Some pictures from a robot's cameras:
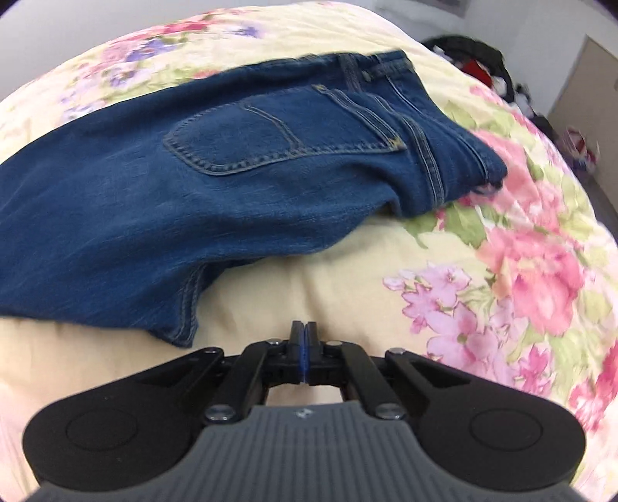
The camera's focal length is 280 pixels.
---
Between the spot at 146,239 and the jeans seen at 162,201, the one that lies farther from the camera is the jeans seen at 162,201.
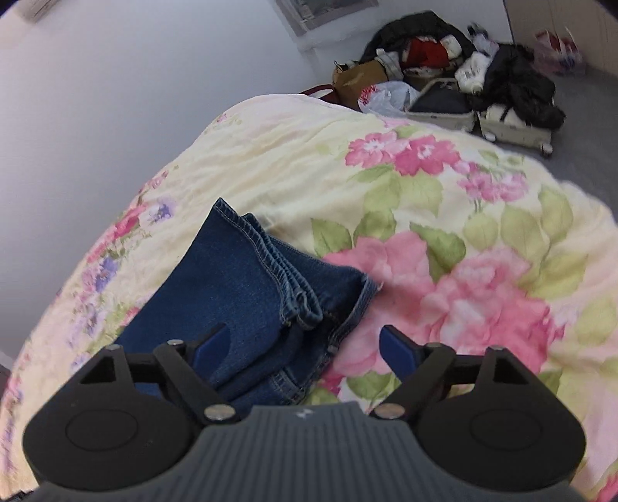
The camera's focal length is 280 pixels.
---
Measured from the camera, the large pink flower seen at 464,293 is 7.6 inches away.
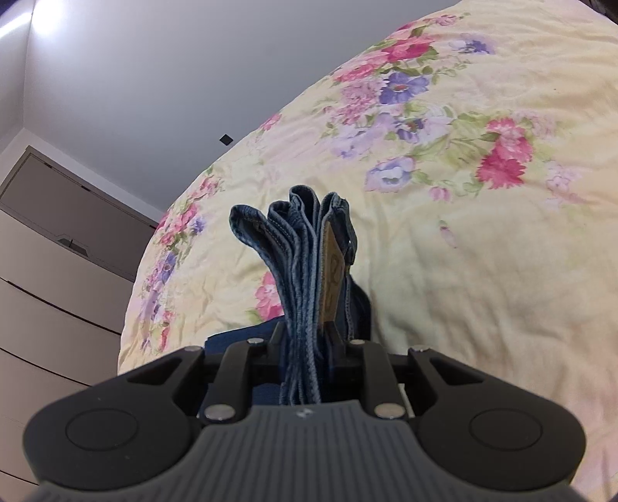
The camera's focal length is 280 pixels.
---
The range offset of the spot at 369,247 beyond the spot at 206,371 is 11.9 inches.
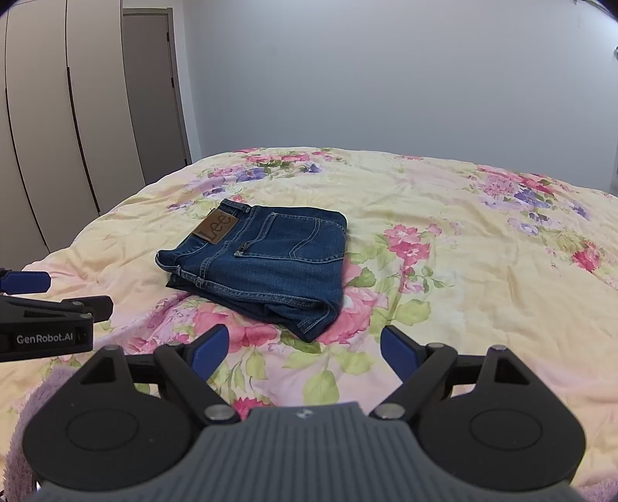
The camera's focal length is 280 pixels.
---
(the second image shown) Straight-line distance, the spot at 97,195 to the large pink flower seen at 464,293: 76.5 inches.
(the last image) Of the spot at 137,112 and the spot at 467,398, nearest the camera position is the spot at 467,398.
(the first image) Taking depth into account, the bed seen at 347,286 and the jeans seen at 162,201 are 5.5 inches apart.
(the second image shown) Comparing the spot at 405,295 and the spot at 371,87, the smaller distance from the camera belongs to the spot at 405,295.
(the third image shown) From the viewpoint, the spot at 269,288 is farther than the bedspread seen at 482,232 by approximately 8.9 inches.
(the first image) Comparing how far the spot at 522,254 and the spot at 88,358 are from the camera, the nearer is the spot at 88,358.
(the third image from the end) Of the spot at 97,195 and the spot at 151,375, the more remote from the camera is the spot at 97,195.
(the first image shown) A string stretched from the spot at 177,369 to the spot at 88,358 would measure 5.1 inches.
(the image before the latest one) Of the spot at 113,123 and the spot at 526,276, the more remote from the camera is the spot at 113,123.
